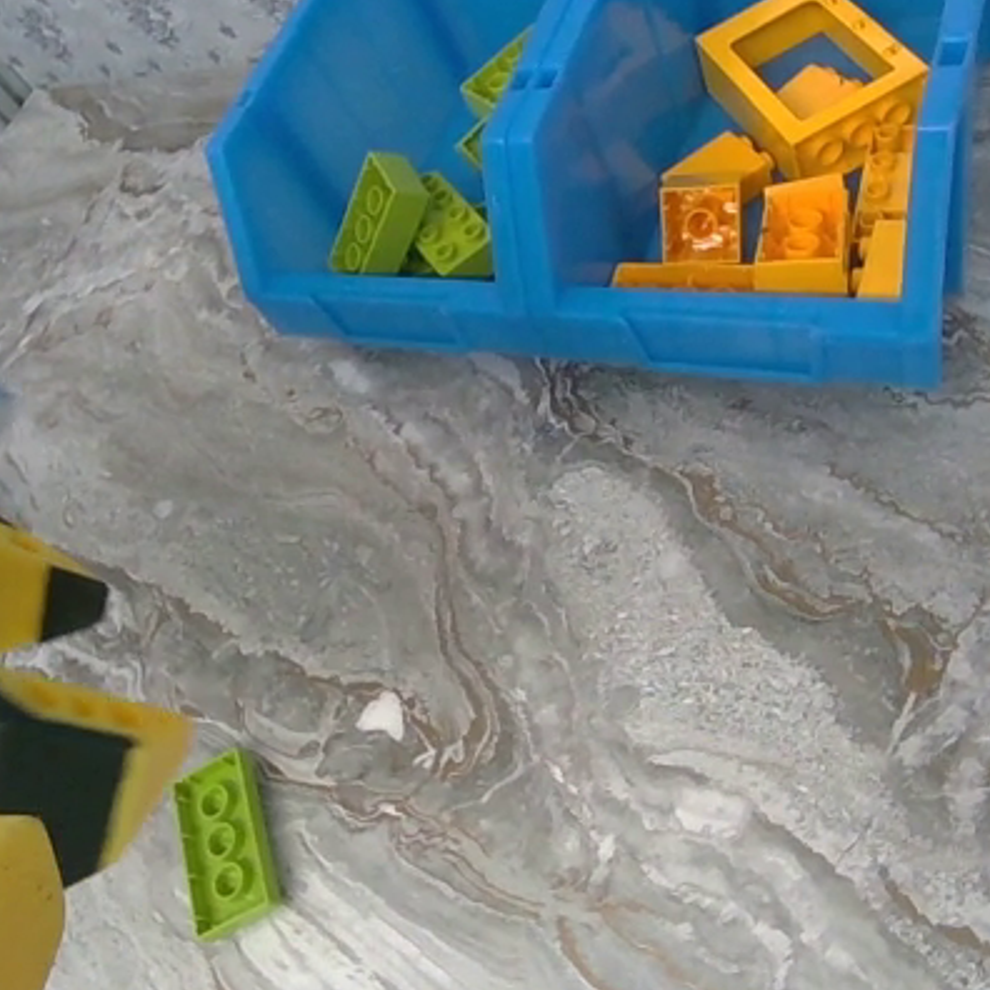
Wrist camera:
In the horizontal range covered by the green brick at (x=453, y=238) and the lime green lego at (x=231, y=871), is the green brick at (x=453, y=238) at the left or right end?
right
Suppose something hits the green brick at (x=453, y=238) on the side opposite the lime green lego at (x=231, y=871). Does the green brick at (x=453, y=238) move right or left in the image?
left
